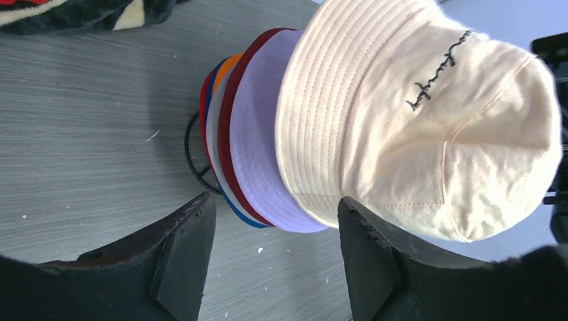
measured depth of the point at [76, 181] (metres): 0.329
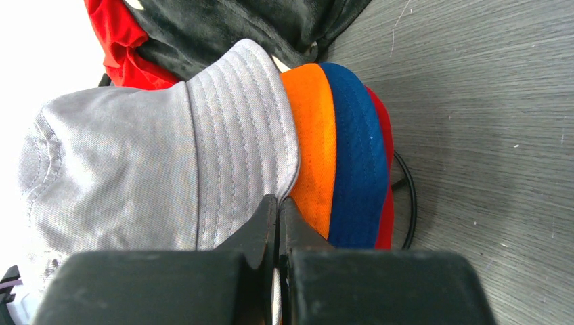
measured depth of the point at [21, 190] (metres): 0.132
